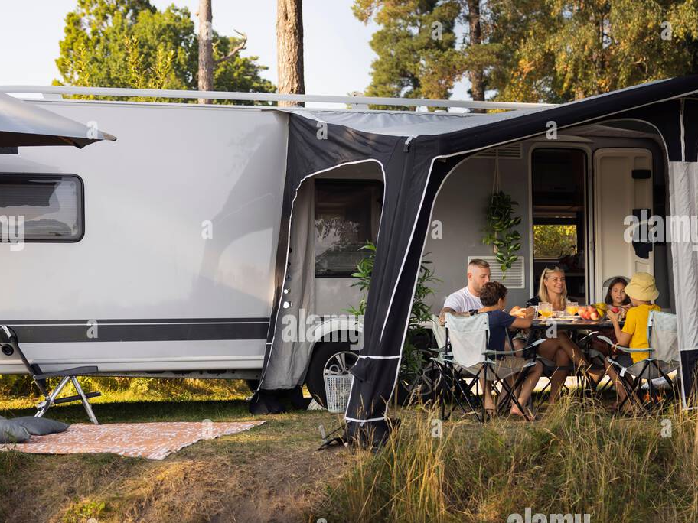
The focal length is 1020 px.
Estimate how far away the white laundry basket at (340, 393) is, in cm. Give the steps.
Edges: (338, 372), (338, 414)
Physical size ≈ 35.7 cm
Apparent size = 414 − 372 = 42 px
Distance = focal length × physical size / apparent size = 1020 × 35.7 / 42 = 867.0 cm
